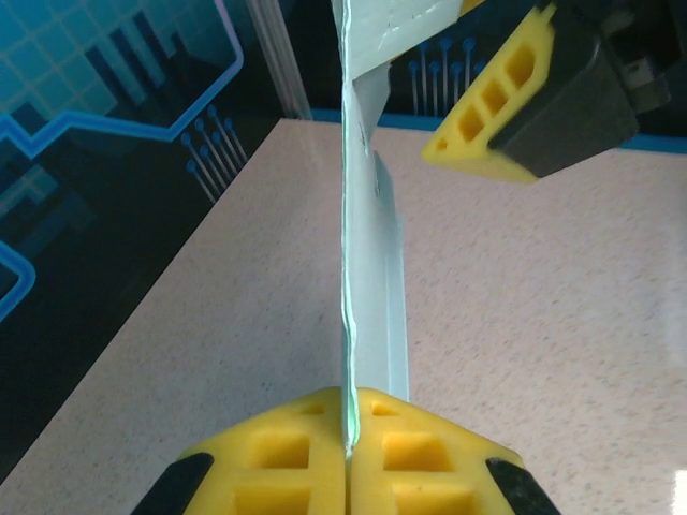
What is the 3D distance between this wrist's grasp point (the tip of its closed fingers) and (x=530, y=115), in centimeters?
9.3

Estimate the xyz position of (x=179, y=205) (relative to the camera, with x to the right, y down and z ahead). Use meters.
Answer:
(-0.260, -0.082, 0.662)

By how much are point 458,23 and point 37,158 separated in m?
0.590

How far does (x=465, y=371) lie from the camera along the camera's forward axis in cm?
46.6

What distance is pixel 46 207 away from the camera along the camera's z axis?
484mm

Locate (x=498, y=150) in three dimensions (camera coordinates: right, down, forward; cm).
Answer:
(4.7, -3.3, 12.7)

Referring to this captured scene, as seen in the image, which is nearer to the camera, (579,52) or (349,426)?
(349,426)

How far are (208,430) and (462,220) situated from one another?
1.408 feet

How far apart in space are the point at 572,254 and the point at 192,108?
0.585m

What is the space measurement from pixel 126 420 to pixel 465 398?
16.16 inches

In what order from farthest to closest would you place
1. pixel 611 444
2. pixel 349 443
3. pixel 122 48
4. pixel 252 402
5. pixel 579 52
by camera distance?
pixel 122 48, pixel 252 402, pixel 611 444, pixel 579 52, pixel 349 443

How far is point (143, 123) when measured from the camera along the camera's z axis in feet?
1.891

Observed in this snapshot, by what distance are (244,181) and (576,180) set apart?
1.767ft

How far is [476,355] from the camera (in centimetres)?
47.4

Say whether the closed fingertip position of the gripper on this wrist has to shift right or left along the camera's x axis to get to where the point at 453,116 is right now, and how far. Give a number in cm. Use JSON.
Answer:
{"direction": "right", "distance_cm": 3.6}

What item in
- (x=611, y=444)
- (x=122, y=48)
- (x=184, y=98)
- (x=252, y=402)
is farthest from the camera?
(x=184, y=98)

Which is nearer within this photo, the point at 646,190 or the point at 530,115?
the point at 530,115

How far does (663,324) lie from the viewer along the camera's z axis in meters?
0.450

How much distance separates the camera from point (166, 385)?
1.747 ft

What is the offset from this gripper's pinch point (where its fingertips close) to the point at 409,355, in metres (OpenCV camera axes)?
(0.076, 0.082, 0.398)

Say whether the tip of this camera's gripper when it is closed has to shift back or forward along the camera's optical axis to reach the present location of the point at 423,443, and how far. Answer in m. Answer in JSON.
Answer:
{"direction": "back", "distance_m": 0.023}

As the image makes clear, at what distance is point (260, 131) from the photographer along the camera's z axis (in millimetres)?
802

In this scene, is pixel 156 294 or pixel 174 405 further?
pixel 156 294

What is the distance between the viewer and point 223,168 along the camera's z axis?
735 mm

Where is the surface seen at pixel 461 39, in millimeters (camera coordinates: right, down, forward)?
(180, -334, 636)

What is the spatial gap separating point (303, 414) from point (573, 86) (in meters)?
0.105

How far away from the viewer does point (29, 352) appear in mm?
497
